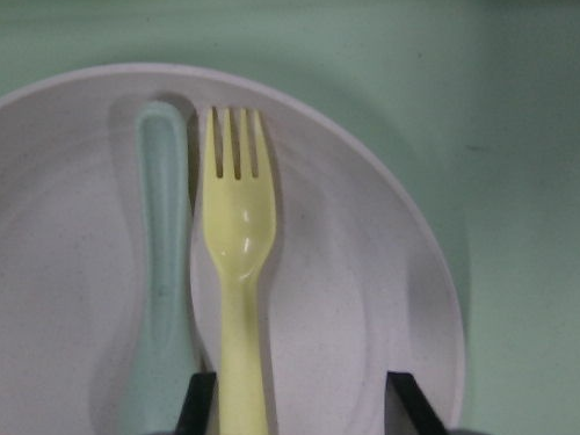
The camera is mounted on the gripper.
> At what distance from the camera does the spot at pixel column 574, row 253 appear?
Approximately 205 mm
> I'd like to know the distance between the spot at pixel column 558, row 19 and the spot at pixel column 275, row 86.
Approximately 101 mm
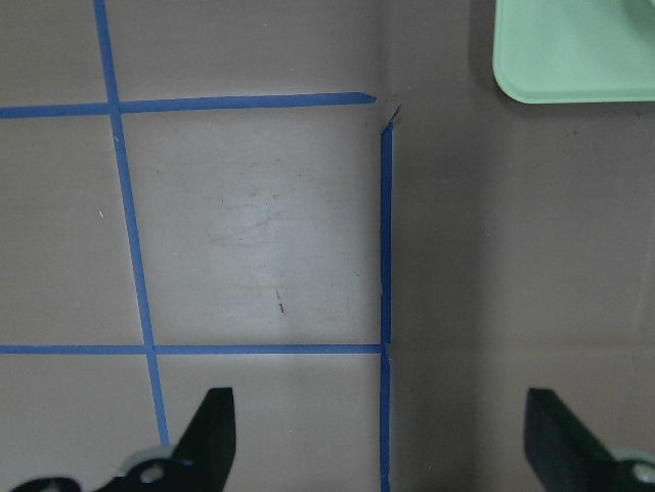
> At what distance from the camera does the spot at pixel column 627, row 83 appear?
Approximately 395 mm
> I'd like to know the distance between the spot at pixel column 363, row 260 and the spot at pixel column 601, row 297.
Approximately 227 mm
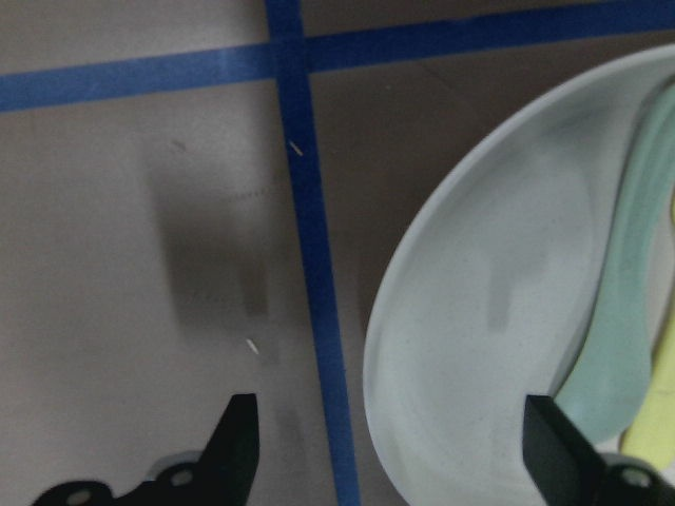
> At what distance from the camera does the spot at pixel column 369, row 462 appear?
Approximately 213 mm
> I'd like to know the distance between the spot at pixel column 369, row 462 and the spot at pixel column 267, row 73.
Approximately 163 mm
